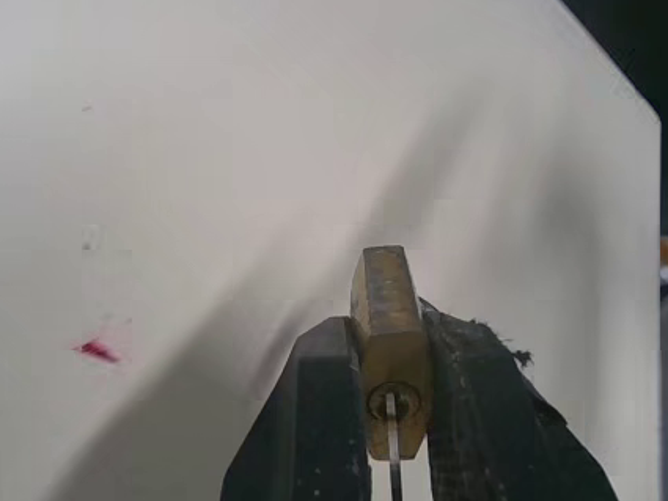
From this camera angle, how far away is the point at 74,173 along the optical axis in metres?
0.138

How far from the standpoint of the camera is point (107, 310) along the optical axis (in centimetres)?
12.6

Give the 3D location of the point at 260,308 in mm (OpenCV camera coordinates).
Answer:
(-18, 14, 152)

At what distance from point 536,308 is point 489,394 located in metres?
0.182

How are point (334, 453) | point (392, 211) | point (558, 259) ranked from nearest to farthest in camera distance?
1. point (334, 453)
2. point (392, 211)
3. point (558, 259)

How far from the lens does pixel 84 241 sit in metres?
0.131

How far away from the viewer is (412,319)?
8.9 cm

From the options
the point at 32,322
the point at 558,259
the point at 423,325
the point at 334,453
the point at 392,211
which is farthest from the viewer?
the point at 558,259

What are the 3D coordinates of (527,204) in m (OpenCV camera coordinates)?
(0.089, -0.021, 0.287)

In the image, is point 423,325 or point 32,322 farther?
point 32,322

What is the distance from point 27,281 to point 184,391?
0.038 meters

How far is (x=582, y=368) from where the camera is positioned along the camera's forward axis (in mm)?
242

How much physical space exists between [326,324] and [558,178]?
10.69 inches

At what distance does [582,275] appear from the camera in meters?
0.285

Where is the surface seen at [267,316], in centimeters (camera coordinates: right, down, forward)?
(-1.6, 1.6, 15.2)

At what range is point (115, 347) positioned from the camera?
0.123 m

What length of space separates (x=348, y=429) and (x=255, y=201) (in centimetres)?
11.0

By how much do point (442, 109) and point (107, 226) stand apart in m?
0.186

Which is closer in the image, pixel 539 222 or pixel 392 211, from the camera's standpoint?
pixel 392 211

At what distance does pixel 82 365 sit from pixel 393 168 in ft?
0.462

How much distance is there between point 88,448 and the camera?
10.9 cm

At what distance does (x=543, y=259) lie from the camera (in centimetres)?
26.7
